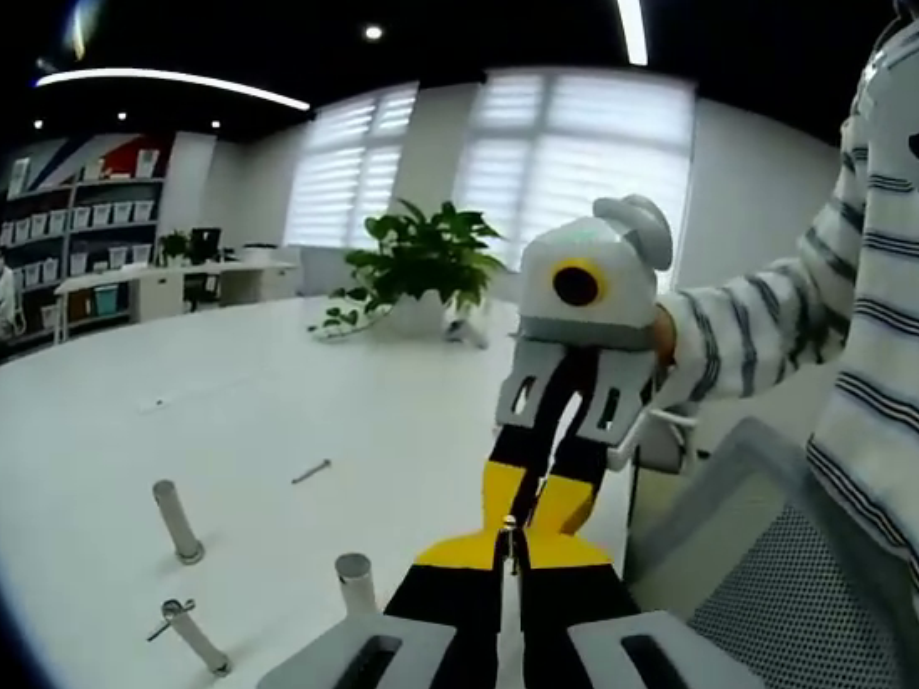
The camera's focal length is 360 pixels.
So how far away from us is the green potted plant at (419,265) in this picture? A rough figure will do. 82 centimetres
